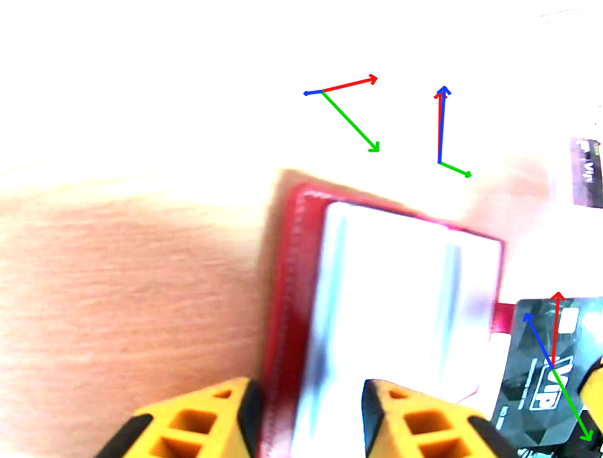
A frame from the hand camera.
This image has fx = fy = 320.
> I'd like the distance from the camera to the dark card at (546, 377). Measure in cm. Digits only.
10.5
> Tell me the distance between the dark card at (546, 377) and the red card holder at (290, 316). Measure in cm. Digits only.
13.2
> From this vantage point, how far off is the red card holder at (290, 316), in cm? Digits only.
9.4
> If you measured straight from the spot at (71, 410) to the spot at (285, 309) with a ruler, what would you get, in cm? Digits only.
7.9
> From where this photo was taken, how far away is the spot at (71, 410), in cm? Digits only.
6.2
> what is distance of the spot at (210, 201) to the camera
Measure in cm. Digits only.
8.6
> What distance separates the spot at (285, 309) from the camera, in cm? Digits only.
9.4
